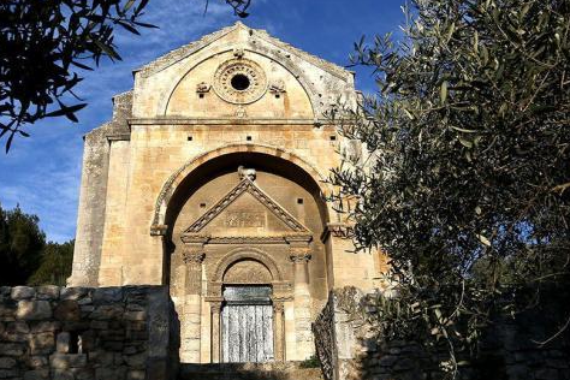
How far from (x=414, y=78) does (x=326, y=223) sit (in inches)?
390

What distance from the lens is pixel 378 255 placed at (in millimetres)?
15492

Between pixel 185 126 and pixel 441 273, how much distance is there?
11251mm

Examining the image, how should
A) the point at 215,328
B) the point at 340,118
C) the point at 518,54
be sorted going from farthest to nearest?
the point at 215,328, the point at 340,118, the point at 518,54

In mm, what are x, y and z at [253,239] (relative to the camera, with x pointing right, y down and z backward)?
(-814, 1236, -16252)

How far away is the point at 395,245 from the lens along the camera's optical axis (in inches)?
247

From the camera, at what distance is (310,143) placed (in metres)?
16.3

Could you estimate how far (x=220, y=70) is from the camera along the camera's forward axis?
671 inches

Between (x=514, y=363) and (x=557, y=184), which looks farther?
(x=514, y=363)

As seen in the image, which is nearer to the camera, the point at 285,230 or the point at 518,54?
the point at 518,54

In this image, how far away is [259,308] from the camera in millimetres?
16038

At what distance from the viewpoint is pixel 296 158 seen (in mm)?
16108

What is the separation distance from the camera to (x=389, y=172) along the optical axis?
6.38m

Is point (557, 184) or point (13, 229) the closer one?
point (557, 184)

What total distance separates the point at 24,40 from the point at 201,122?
12238mm

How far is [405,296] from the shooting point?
6.42 m

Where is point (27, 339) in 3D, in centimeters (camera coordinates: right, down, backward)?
(-322, 186, -797)

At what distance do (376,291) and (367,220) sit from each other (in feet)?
3.99

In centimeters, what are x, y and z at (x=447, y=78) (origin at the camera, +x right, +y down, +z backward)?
(128, -88, -518)

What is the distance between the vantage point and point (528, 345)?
27.0 feet

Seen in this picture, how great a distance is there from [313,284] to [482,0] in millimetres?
11660

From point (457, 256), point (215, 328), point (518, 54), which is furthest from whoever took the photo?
point (215, 328)

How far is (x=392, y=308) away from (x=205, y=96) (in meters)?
11.3
